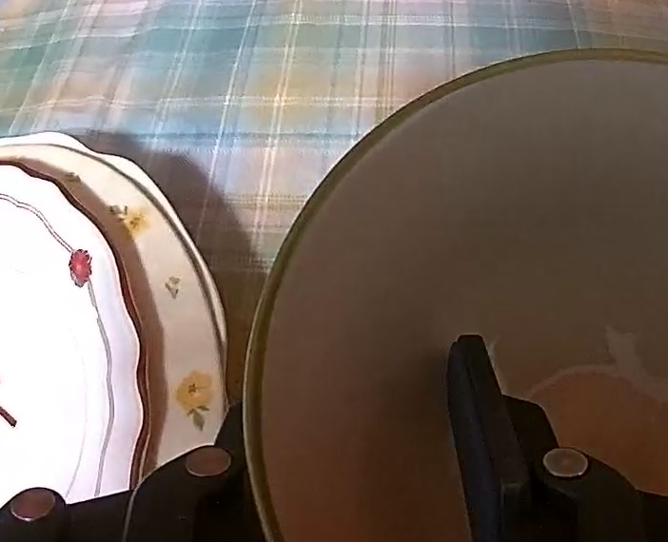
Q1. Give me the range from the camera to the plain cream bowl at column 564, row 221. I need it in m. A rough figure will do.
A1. 0.12 metres

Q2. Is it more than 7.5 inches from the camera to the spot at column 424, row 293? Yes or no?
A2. No

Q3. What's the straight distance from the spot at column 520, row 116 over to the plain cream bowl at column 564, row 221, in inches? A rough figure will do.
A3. 1 inch

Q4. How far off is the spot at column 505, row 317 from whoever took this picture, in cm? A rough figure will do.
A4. 12 centimetres

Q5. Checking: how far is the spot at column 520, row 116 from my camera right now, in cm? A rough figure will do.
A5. 10 centimetres

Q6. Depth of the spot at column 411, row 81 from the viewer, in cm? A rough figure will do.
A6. 24 centimetres

